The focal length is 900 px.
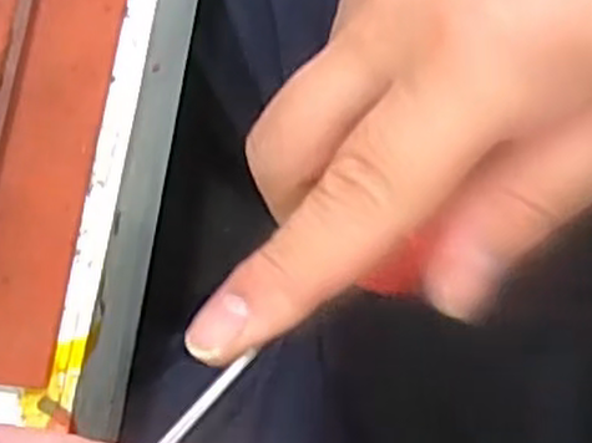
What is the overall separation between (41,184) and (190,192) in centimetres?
33.5

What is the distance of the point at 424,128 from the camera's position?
190 mm

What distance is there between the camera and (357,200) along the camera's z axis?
0.19 meters

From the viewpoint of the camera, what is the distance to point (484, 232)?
21.8 cm

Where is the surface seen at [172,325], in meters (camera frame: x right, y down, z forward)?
(-0.083, 0.069, 0.612)

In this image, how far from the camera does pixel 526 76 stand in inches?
7.60

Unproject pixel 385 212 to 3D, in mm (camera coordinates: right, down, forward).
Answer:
(19, -2, 194)

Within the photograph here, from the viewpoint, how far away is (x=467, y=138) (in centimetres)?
19.3

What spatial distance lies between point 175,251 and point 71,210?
1.094 ft

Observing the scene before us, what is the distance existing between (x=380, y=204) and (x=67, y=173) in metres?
0.17

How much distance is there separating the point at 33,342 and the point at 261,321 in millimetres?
151

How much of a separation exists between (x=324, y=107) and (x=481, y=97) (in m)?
0.04

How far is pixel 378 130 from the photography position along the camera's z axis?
19.7cm

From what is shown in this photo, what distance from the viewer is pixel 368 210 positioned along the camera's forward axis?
19.3 cm

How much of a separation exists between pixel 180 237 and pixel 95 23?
337 millimetres

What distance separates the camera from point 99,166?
1.081ft

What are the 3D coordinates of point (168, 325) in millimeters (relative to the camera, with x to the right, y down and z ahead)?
(-85, 68, 609)

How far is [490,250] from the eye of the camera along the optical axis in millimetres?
219
